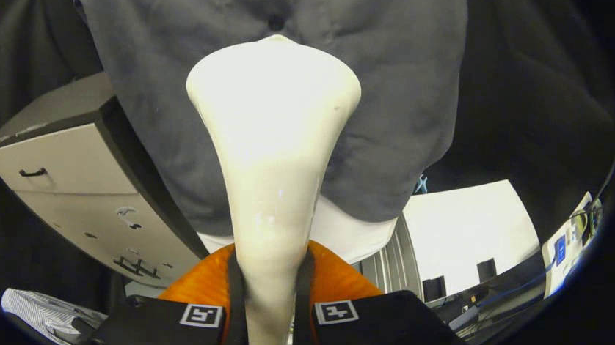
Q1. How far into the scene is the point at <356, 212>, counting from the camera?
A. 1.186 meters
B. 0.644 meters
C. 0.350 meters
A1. C.

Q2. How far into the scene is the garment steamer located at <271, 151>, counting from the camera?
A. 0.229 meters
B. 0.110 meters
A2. B.

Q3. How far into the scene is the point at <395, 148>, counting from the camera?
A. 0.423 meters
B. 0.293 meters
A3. B.

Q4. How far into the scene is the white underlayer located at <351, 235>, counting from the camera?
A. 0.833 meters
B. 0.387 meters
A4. B.

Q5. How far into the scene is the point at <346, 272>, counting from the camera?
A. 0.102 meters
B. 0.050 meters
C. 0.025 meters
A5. A.

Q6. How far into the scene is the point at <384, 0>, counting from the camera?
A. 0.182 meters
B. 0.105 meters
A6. A.

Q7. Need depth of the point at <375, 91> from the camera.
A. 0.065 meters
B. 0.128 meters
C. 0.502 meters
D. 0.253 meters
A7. D.

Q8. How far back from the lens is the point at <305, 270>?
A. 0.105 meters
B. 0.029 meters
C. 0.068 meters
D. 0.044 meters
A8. A.

